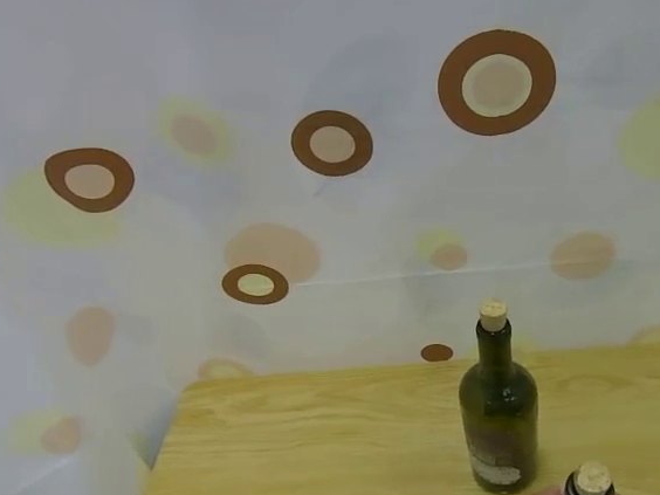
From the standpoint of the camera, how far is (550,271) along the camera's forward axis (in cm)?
63.5

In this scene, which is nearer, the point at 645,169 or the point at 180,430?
the point at 645,169

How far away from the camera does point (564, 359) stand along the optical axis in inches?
28.61

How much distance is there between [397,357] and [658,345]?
35.0 cm

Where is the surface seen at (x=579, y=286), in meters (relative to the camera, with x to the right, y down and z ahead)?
(0.294, 0.049, 0.645)

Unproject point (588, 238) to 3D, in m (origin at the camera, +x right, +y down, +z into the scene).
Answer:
(0.280, -0.012, 0.596)

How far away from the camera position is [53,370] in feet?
2.14

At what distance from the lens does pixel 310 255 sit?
0.66m

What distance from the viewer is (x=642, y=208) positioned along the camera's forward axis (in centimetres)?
56.3

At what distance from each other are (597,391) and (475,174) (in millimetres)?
360

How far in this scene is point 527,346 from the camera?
0.75 m

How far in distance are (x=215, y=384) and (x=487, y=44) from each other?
1.985ft

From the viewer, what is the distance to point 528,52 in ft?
1.55

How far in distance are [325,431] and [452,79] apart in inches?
19.14

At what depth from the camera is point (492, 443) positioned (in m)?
0.53

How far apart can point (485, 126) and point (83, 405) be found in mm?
525

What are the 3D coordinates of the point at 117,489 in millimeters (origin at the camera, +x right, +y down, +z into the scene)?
(-235, 304, 689)

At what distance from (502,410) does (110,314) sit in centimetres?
44.6

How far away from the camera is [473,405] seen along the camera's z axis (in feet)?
1.68
